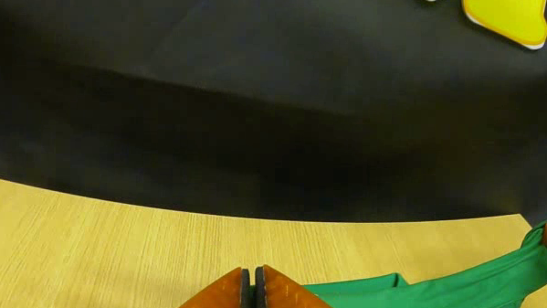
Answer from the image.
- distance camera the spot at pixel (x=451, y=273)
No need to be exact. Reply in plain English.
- About 13 in from the camera.
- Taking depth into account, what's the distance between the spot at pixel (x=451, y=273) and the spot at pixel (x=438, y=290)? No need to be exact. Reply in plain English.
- The distance is about 2 in.
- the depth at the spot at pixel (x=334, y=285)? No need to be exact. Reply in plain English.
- It's about 11 in away.
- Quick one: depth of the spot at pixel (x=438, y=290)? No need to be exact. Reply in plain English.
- The depth is 11 in.
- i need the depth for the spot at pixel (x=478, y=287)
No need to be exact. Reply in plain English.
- Around 12 in.
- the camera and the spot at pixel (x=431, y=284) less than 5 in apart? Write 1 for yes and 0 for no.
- 0
